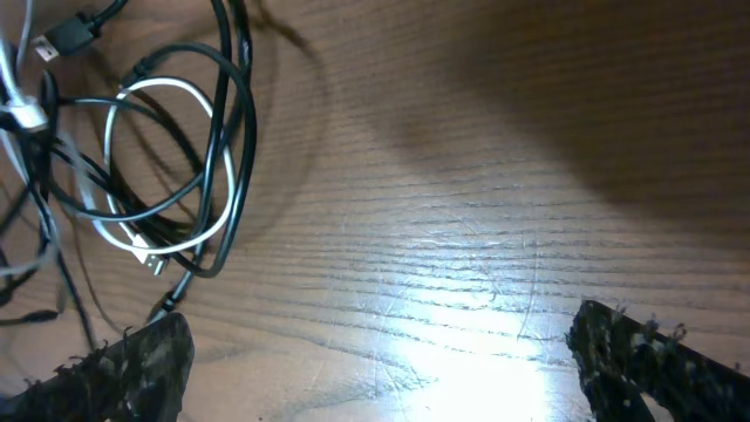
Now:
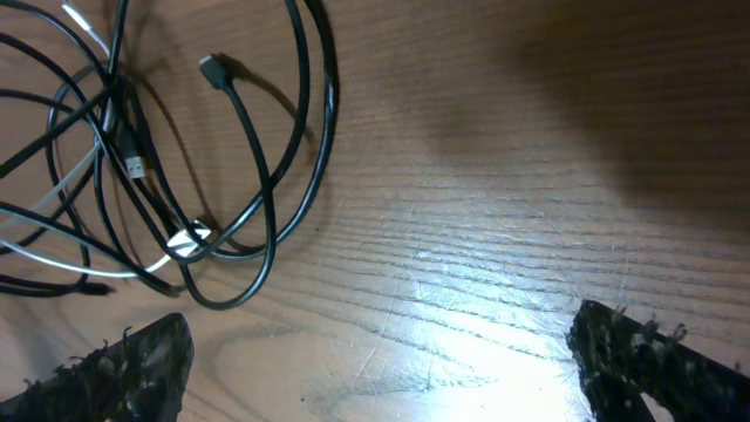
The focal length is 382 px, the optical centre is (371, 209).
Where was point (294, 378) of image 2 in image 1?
[251, 397]
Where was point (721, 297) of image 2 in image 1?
[619, 283]
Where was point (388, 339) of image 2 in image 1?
[335, 350]
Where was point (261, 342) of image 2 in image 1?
[217, 365]
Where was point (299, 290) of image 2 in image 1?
[248, 309]
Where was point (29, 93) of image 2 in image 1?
out of view
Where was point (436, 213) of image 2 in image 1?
[367, 225]
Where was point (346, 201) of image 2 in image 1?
[284, 218]
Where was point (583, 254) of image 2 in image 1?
[500, 254]
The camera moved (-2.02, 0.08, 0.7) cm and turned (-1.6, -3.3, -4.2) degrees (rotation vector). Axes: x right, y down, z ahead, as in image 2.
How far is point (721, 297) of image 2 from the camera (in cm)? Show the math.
Match in image 1: (619, 283)
Lens distortion: small
Without the rotation = (619, 283) rotated by (1.6, 3.3, 4.2) degrees = (644, 294)
Disparity in x = 644 - 721 = -77 px
Pixels from centre = 644 - 371 = 273 px
Depth = (focal length * move right - pixels from centre * move ahead) / disparity = (382 * (-2.02) - 273 * 0.7) / (-77) = (-771.64 - 191.1) / (-77) = -962.74 / (-77) = 12.5 cm
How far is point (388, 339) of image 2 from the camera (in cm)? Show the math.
Match in image 1: (335, 350)
Lens distortion: small
Without the rotation = (335, 350) rotated by (1.6, 3.3, 4.2) degrees = (348, 335)
Disparity in x = 348 - 388 = -40 px
Pixels from centre = 348 - 371 = -23 px
Depth = (focal length * move right - pixels from centre * move ahead) / disparity = (382 * (-2.02) - (-23) * 0.7) / (-40) = (-771.64 - (-16.1)) / (-40) = -755.54 / (-40) = 18.9 cm
